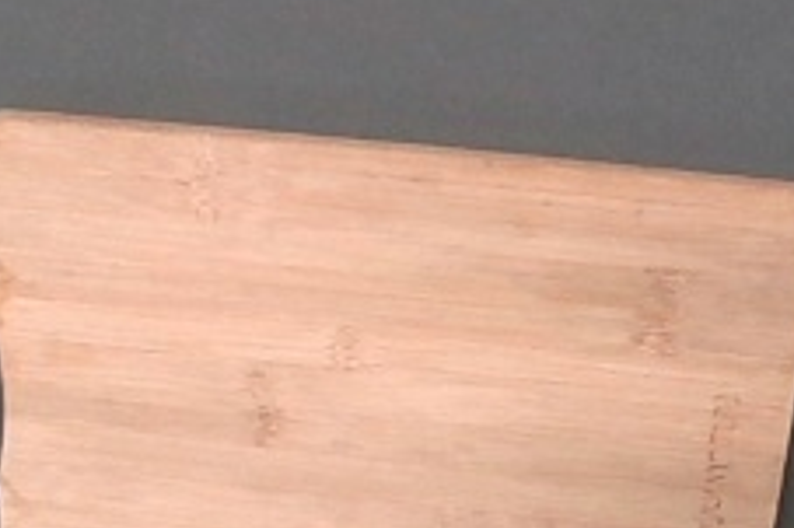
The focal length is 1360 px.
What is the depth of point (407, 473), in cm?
56.2
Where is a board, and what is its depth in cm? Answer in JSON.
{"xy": [403, 417], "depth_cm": 55.4}
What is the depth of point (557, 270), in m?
0.526
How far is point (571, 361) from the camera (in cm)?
53.8
